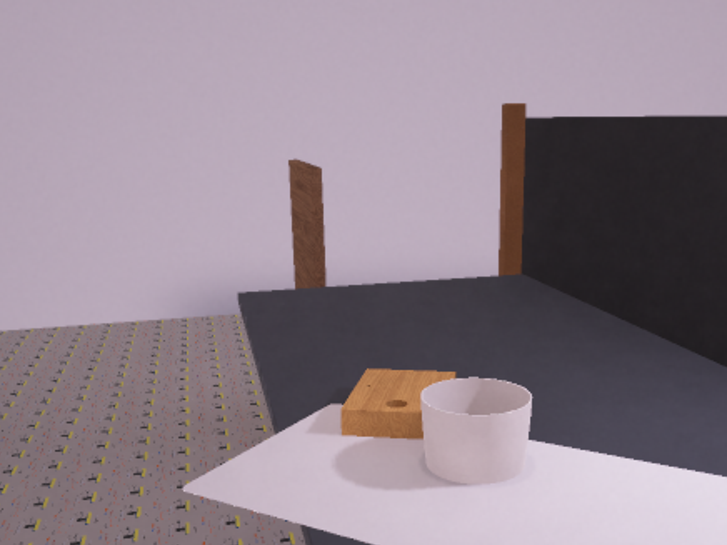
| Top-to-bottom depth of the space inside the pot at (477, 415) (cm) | 8.2 centimetres |
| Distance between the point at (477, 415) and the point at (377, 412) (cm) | 20.4 centimetres |
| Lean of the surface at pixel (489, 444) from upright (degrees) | 4° |
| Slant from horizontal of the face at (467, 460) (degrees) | 85° |
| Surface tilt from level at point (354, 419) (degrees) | 89° |
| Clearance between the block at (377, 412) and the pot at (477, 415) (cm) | 1.5 centimetres |
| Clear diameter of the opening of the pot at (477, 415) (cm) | 13.4 centimetres |
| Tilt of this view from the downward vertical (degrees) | 79° |
